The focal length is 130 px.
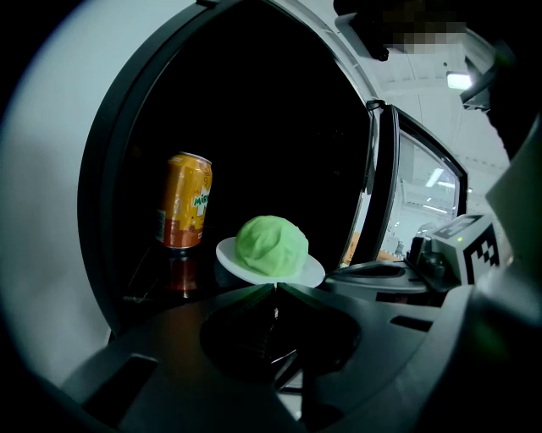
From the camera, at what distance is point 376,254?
0.191 metres

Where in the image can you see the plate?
(306, 273)

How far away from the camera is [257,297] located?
0.252 feet

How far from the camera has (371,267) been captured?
104 mm

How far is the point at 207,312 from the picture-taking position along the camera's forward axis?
0.049 metres

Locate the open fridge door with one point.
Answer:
[384,186]

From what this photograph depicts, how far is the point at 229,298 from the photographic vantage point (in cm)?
6.8

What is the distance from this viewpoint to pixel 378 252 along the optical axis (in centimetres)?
19.1

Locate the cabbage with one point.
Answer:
(271, 246)

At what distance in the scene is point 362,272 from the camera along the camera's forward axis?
109mm

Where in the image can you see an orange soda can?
[185, 202]

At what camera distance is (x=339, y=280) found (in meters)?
0.122
